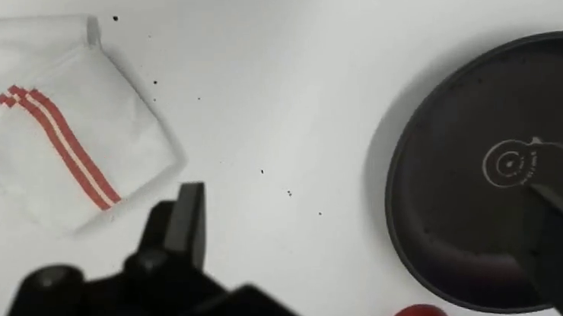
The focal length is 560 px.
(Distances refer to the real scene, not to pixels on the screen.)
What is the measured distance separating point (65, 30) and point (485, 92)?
1.395ft

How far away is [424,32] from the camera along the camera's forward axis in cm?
56.6

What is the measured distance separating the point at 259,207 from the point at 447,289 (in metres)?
0.226

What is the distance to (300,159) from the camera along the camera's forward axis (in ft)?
1.988

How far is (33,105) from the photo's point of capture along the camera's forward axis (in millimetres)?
526

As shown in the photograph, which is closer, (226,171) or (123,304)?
(123,304)

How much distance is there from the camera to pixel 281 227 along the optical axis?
635 mm

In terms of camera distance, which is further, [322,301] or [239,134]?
[322,301]

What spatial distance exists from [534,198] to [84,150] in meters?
0.475

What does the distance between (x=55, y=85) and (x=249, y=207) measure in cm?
24.1

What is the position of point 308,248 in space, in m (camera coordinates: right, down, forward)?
(0.030, 0.104, 0.648)

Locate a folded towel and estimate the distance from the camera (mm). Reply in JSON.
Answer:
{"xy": [68, 132], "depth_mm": 540}

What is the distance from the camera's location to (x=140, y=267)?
11.1cm

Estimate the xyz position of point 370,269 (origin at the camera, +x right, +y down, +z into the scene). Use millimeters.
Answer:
(103, 130, 664)

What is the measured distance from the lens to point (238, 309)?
0.306ft

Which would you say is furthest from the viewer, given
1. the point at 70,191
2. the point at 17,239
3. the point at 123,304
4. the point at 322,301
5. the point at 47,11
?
the point at 322,301

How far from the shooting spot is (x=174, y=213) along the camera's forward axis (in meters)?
0.136

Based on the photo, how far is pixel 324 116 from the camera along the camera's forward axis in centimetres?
59.0
